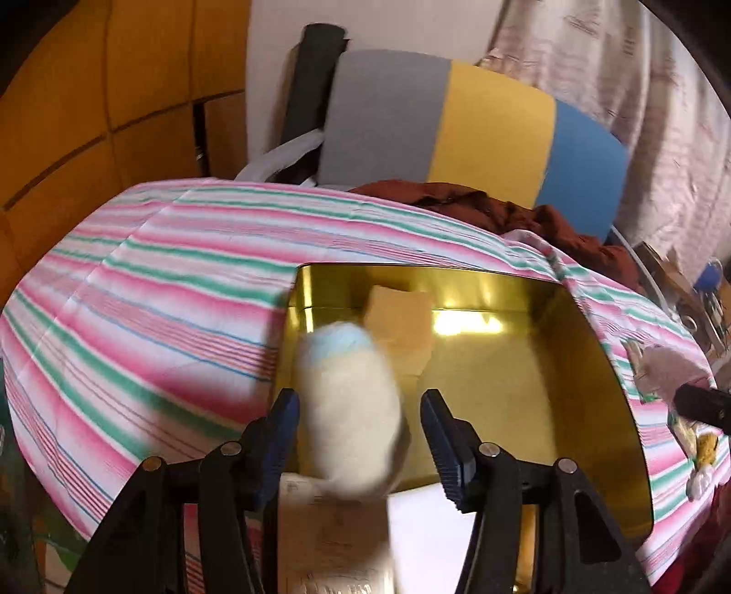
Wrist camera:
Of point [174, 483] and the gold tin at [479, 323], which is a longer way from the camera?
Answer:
gold tin at [479, 323]
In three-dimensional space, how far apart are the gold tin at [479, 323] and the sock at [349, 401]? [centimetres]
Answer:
20.3
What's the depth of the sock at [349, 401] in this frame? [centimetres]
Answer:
10.5
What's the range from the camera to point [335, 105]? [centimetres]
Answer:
73.3
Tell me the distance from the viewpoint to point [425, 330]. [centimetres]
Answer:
21.3
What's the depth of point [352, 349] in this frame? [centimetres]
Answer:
11.6
